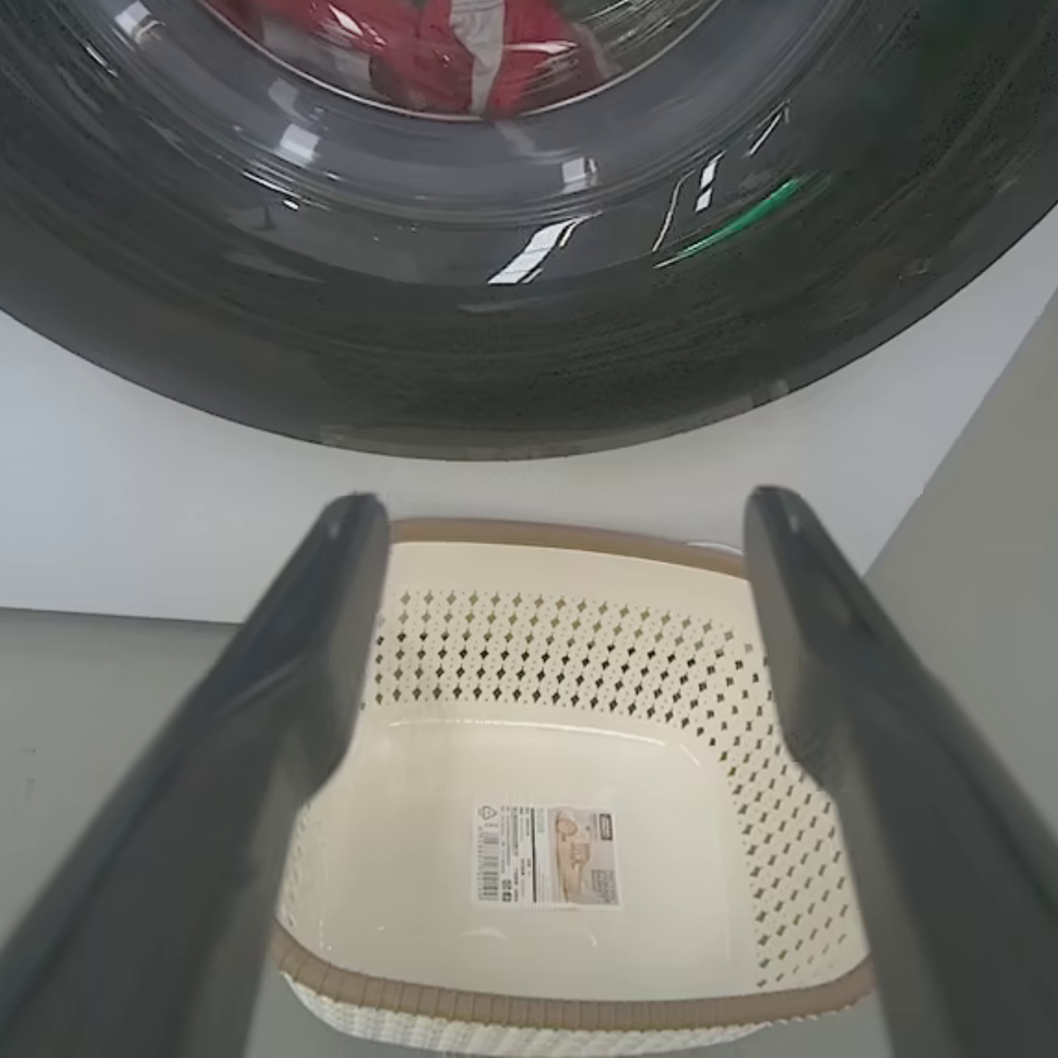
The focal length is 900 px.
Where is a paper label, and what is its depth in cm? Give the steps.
Position in the image: (542, 848)
Edges: (476, 856), (616, 856)
Apparent size = 616 - 476 = 140 px
Real size ≈ 8.2 cm
Distance = focal length · real size / apparent size = 900 · 8.2 / 140 = 52.7 cm
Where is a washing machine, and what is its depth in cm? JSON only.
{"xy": [454, 117], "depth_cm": 42.6}
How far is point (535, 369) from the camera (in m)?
0.374
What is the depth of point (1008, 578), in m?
0.778
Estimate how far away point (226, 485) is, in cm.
47.5
